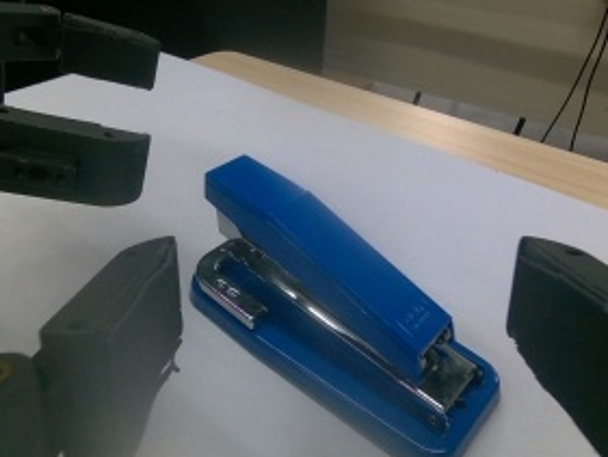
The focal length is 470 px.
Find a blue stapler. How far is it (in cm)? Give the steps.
Pixel: (301, 291)
Edge pixels: (228, 229), (472, 433)
Size in pixels = sqrt((472 - 228)^2 + (433 - 229)^2) = 318 px
Actual size ≈ 12.3 cm
Distance from the camera = focal length * actual size / size in pixels = 470 * 12.3 / 318 = 18.2 cm
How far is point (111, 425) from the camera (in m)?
0.07
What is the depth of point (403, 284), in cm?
16.4
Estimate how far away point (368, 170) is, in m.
0.30
